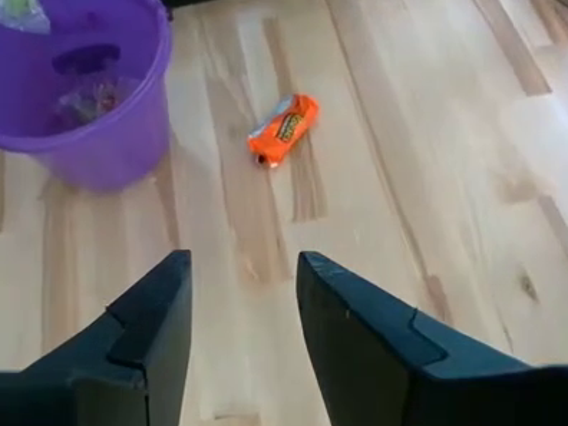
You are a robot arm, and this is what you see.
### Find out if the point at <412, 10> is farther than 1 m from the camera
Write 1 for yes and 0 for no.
0

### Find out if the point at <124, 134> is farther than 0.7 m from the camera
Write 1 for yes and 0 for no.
0

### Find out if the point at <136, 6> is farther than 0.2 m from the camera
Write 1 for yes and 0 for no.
1

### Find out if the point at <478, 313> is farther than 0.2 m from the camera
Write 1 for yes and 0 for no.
1

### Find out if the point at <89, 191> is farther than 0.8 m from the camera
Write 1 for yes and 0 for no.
0

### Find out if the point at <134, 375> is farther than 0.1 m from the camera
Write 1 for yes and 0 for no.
0

